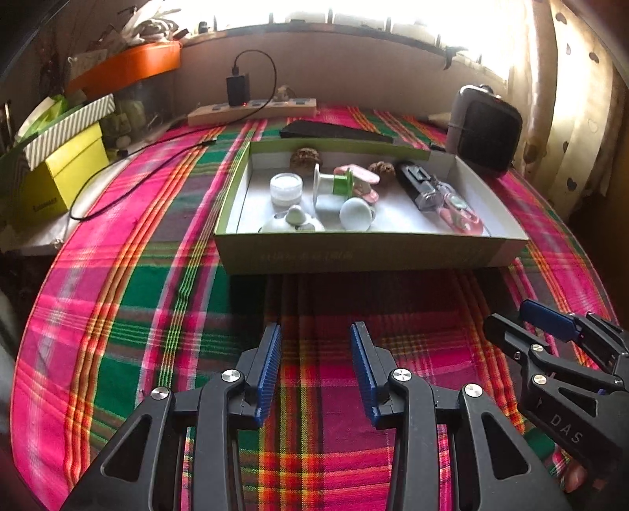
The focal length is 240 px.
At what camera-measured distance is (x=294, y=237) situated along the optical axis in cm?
12.9

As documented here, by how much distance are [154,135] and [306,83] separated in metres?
0.362

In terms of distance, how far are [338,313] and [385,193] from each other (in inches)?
5.47

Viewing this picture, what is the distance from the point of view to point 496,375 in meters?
0.112

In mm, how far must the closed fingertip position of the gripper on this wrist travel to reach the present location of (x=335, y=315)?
17

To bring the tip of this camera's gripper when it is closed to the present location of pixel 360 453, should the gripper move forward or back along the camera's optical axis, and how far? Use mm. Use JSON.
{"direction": "back", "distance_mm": 40}

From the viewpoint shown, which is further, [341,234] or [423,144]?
[423,144]

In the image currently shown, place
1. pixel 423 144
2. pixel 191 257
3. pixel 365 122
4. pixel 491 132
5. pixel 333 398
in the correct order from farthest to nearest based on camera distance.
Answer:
pixel 365 122, pixel 423 144, pixel 491 132, pixel 191 257, pixel 333 398

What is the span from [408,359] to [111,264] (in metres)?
0.236

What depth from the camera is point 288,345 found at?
0.417ft

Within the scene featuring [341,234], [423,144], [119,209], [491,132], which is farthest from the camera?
[423,144]

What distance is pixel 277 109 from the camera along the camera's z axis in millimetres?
370

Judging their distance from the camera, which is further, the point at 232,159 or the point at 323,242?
the point at 232,159

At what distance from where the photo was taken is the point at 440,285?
15.7 centimetres

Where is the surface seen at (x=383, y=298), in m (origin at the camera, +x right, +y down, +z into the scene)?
(0.044, 0.020, 0.149)

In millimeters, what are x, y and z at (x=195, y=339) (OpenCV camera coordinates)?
(-69, 42, 125)

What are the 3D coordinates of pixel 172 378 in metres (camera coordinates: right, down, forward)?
(-0.079, 0.062, 0.108)

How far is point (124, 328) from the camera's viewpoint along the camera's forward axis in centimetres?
12.2

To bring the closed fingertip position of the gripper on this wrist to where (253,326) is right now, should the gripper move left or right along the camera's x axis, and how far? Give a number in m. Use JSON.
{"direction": "left", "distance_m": 0.034}

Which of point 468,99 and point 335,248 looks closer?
point 335,248

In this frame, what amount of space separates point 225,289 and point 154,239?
0.093 m

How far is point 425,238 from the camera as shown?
5.32 inches

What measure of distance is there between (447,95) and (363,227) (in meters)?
0.594

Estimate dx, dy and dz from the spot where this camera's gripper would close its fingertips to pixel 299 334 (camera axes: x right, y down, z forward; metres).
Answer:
(-0.008, 0.003, 0.001)

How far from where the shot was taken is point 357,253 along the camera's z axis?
0.141 meters

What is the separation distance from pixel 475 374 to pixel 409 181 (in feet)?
0.601

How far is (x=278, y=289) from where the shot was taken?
0.150 m
